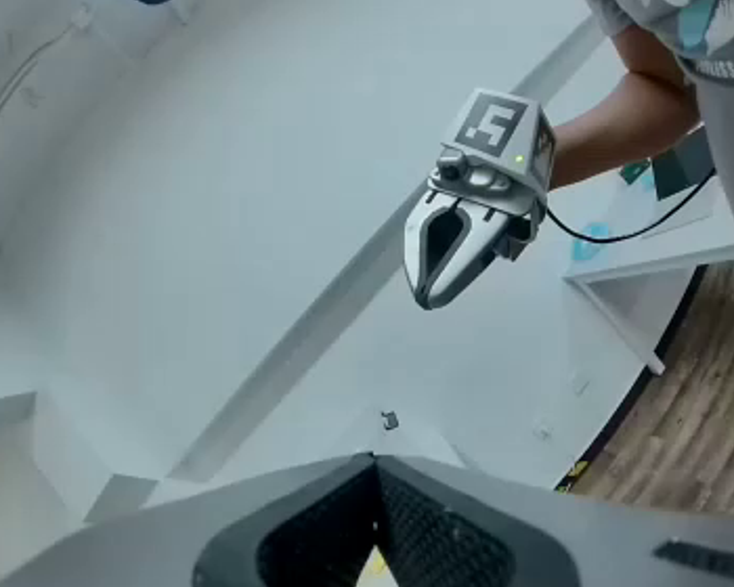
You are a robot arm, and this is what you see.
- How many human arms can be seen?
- One
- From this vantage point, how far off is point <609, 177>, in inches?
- 47.6 inches.
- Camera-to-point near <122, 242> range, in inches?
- 43.0 inches.
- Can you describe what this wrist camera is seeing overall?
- The view is tilted and shows a mostly white room with a patch of wood-look floor on the right. A person's arm reaches in from the upper right with a white and grey gripper device that has a black-and-white square marker and a black cable. The dark jaws of the camera's own gripper are at the bottom.
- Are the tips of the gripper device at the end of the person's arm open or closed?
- Closed
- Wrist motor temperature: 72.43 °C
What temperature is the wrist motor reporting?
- The wrist motor is reporting 72.43 °C.
